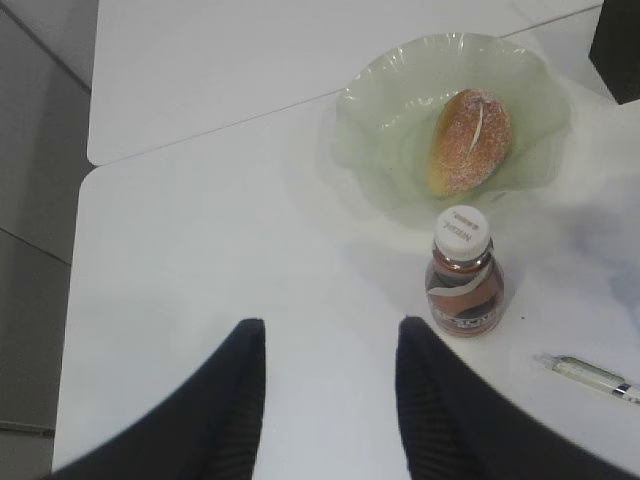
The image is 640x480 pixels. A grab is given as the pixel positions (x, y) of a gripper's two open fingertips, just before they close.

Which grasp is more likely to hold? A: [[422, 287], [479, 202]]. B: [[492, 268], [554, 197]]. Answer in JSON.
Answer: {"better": "A", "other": "finger_hits_object"}

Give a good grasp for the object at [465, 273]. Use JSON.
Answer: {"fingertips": [[415, 262], [513, 260]]}

